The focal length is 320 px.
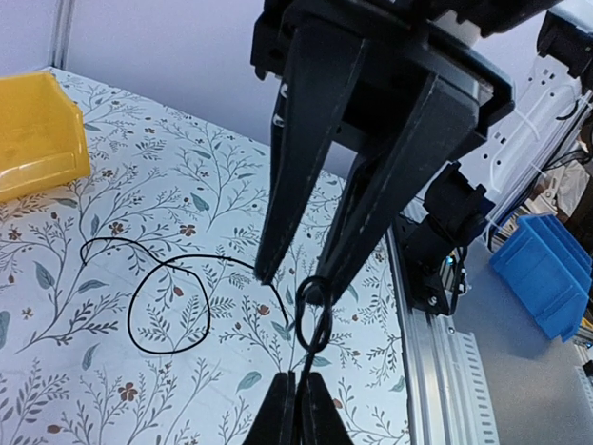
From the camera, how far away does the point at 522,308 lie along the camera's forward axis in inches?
19.24

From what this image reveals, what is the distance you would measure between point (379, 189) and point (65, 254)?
0.277 meters

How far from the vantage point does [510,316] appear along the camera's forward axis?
453mm

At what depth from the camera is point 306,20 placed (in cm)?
8.3

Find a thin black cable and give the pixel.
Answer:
[314, 314]

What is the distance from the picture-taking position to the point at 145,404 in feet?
0.609

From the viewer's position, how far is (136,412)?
0.179m

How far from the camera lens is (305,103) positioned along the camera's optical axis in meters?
0.086

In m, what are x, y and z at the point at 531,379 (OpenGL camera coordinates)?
(0.346, -0.232, -0.353)

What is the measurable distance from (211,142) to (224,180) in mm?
99

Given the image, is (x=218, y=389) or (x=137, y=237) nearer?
(x=218, y=389)

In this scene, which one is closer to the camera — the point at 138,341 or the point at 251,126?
the point at 138,341

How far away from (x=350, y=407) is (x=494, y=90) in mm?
258

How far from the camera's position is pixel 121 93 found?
48.6 cm

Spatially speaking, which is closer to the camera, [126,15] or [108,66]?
[126,15]

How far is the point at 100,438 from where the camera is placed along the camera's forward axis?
0.501ft

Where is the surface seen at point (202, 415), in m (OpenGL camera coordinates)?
(-0.067, -0.138, -0.197)

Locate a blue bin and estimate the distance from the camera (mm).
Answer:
(547, 272), 454 mm

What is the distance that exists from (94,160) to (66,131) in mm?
62
